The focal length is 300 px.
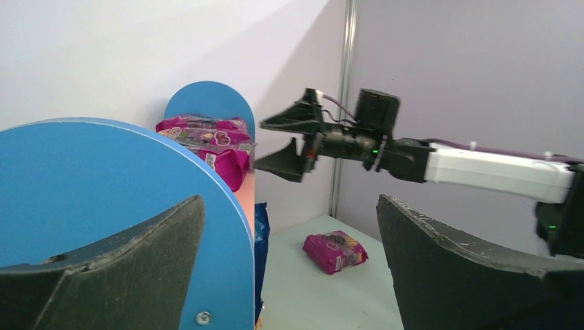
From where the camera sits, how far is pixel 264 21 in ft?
2.746

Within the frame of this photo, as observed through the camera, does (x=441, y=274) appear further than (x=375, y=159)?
No

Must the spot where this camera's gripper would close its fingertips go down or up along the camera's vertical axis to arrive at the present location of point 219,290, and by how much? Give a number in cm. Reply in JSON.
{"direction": "down", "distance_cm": 6.8}

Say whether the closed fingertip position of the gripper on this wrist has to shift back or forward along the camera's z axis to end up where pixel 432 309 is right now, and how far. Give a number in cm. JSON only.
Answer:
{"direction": "back", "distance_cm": 5.9}

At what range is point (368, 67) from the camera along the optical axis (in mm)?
1035

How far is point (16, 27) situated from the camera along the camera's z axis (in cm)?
51.9

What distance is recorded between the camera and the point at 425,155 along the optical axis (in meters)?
0.444

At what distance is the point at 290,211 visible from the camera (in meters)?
1.112

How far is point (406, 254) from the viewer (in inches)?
4.37

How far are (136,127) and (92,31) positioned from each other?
57.8 cm

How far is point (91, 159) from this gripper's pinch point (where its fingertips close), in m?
0.115

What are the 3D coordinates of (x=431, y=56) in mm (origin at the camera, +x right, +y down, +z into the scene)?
(407, -323, 867)

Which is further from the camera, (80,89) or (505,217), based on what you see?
(505,217)

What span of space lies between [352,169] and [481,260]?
43.64 inches

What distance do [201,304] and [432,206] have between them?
890 millimetres

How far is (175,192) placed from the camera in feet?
0.585

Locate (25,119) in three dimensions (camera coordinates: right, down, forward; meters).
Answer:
(-0.509, -0.089, 0.558)

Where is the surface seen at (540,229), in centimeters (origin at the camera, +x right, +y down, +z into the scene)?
(37.9, 9.8, 45.0)

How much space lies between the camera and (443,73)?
0.850m

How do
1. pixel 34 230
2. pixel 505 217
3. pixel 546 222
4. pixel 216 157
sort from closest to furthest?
pixel 34 230
pixel 216 157
pixel 546 222
pixel 505 217

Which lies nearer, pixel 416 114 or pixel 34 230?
pixel 34 230

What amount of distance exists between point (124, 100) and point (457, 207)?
36.76 inches

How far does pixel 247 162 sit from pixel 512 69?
2.368ft

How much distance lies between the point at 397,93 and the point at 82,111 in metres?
0.867

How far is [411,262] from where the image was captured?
0.349 feet

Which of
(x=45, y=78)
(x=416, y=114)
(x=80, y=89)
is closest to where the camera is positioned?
(x=45, y=78)

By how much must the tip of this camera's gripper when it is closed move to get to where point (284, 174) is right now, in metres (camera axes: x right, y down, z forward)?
(-0.012, -0.005, 0.329)
